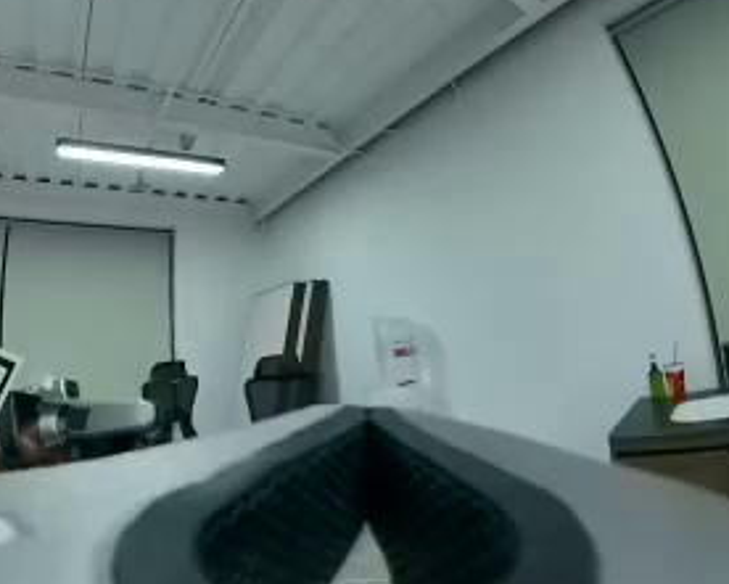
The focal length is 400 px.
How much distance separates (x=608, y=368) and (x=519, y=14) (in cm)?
182.9

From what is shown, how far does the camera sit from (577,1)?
1599 mm

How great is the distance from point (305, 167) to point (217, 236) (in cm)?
135.5

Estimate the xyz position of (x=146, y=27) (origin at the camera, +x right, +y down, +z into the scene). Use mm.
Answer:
(-1157, -1319, 1624)

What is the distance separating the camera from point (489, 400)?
222.2 cm

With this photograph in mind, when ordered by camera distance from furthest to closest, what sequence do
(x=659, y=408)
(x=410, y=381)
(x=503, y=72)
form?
1. (x=410, y=381)
2. (x=503, y=72)
3. (x=659, y=408)

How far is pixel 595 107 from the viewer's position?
163.6 centimetres

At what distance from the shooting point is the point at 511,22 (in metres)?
1.710

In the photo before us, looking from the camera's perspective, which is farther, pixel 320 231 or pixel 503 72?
pixel 320 231

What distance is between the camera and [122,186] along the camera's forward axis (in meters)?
3.475

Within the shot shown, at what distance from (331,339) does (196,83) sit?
2.219 m

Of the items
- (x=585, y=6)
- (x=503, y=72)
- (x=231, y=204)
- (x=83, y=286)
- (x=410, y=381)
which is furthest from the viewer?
(x=231, y=204)

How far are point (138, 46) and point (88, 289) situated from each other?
8.266 ft

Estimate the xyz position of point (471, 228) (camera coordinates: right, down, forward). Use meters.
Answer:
(0.629, -0.360, 2.268)

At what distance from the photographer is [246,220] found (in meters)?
4.337

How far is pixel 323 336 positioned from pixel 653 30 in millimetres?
3064

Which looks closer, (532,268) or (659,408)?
(659,408)

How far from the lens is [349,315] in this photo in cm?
318.4

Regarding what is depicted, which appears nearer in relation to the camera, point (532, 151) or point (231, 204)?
point (532, 151)

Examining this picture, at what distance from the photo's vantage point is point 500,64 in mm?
2017

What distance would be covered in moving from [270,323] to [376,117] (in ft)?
6.489

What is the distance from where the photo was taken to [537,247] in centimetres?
195.9

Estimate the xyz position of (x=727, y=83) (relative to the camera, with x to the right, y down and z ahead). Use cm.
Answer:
(162.9, -84.3, 122.8)
